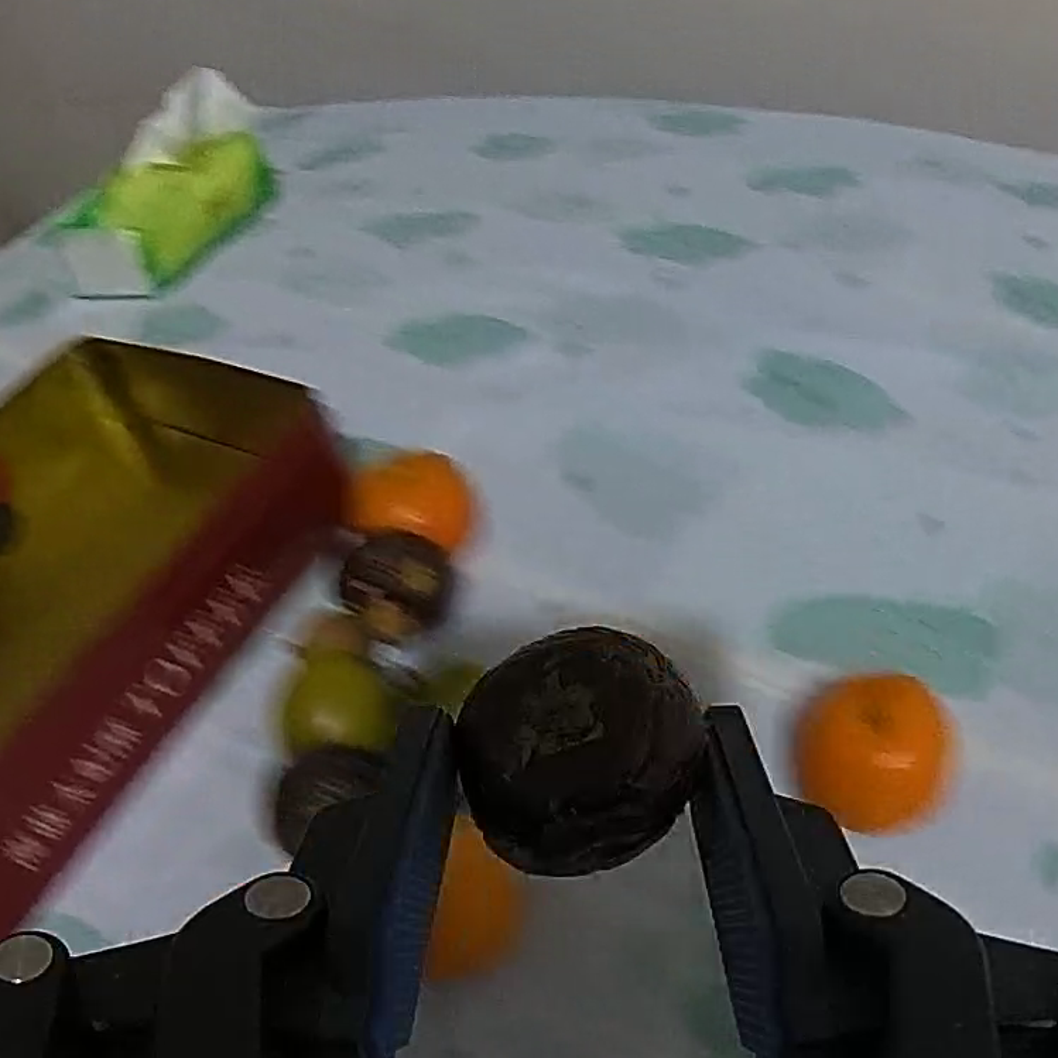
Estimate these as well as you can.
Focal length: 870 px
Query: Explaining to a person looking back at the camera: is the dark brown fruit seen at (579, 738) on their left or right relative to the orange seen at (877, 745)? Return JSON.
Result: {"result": "right"}
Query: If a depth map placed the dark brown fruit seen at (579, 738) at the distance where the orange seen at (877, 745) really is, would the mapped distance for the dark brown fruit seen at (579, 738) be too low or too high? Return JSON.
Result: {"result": "too high"}
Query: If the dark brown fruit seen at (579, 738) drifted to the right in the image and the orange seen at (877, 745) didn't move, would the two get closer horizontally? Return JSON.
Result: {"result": "yes"}
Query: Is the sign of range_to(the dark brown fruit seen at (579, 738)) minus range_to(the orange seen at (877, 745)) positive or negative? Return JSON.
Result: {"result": "negative"}
